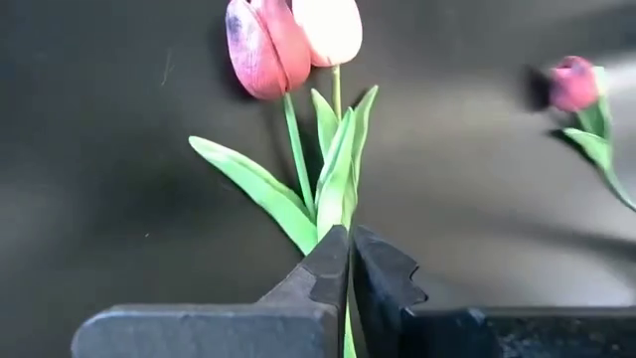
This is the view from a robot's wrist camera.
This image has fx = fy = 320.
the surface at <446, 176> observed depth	24.2 centimetres
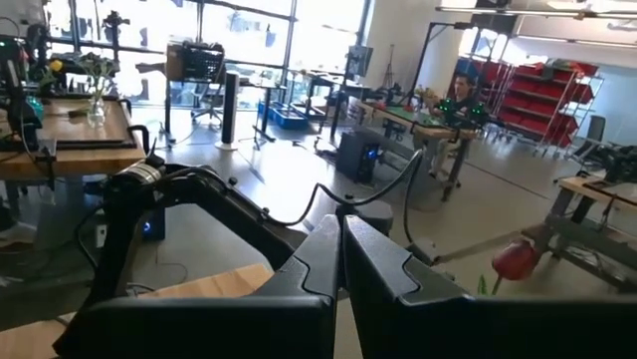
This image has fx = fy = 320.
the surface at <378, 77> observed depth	423.0 centimetres
